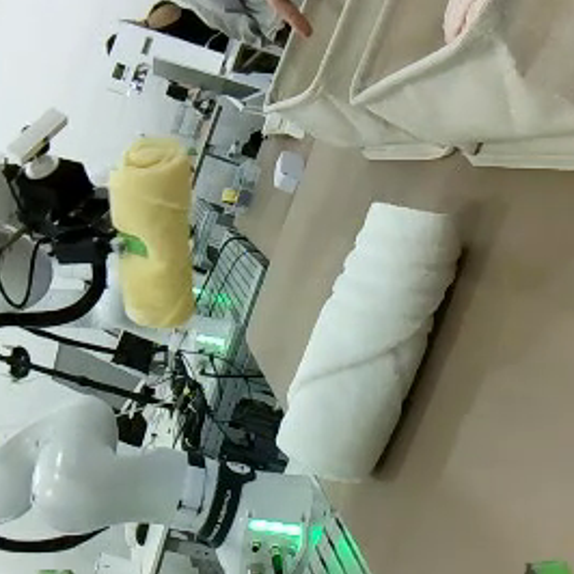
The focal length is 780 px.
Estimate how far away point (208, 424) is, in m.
2.18
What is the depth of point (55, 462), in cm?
96.8
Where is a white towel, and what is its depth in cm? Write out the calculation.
Pixel: (374, 339)
Edge pixels: (314, 476), (421, 210)
Apparent size = √((421 − 314)² + (476 − 210)²) = 287 px
Actual size ≈ 21.4 cm
Depth = focal length × actual size ÷ apparent size = 780 × 21.4 ÷ 287 = 58.2 cm
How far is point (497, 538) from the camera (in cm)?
43.2
